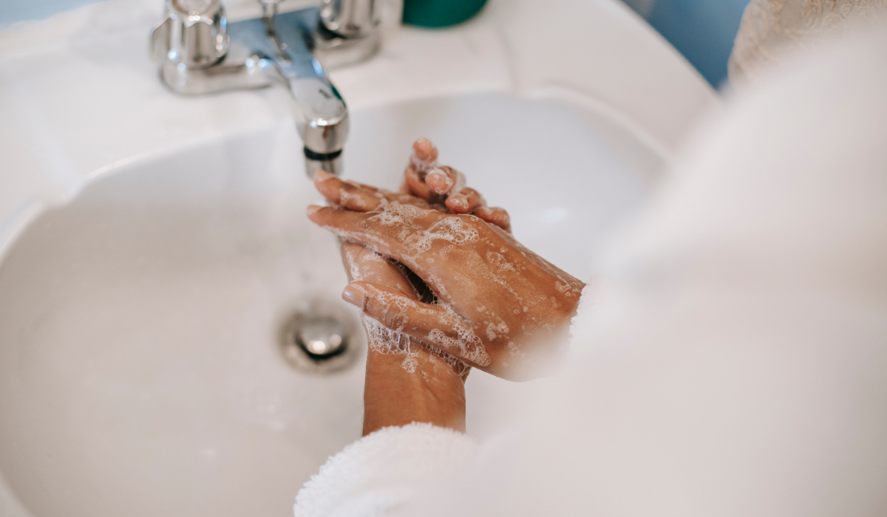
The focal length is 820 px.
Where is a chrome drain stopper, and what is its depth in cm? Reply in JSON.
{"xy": [319, 341], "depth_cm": 61.8}
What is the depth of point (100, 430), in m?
0.512
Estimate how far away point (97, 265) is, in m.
0.550
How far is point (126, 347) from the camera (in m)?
0.555
